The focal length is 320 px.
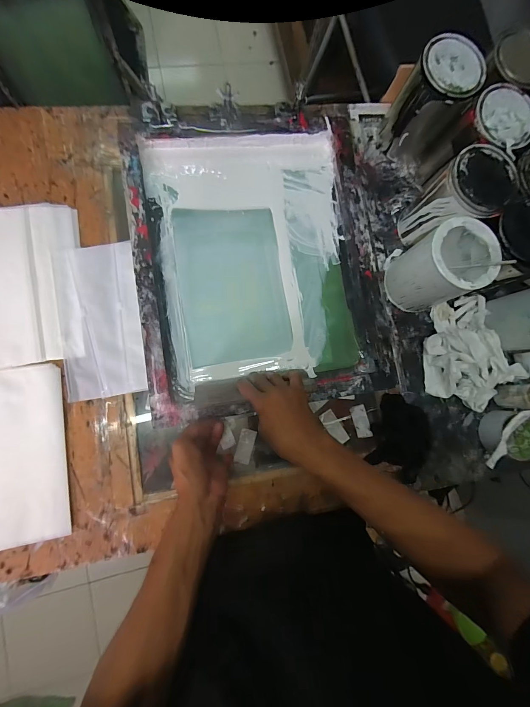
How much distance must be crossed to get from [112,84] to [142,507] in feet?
4.638

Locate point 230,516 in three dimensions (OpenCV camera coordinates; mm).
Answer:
(-56, 264, 513)

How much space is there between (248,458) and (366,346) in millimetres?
282

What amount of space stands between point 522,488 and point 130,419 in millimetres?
1185

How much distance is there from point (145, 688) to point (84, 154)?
0.726 meters

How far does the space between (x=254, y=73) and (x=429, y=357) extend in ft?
5.279

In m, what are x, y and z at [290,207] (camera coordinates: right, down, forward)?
(0.047, -0.267, 0.581)

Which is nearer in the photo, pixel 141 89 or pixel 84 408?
pixel 84 408

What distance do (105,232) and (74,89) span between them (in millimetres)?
1013

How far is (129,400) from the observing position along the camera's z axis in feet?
1.689

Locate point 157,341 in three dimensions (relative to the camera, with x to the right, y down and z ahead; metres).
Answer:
(-0.168, -0.019, 0.495)

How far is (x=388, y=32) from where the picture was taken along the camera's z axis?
0.749m

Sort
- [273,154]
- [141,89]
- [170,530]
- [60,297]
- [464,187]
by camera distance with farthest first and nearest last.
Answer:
1. [141,89]
2. [273,154]
3. [60,297]
4. [464,187]
5. [170,530]

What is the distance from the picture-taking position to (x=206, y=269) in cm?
54.6

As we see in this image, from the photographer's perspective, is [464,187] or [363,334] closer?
[464,187]

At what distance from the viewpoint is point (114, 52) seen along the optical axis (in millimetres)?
1062

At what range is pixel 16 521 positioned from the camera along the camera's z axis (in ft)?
1.494

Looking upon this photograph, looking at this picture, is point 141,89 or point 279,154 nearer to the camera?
point 279,154

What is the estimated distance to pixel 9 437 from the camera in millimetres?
469

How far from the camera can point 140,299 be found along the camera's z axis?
495 mm

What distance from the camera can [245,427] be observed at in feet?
1.762

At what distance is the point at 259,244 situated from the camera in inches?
22.04

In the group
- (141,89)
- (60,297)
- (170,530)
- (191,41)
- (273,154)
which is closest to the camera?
(170,530)
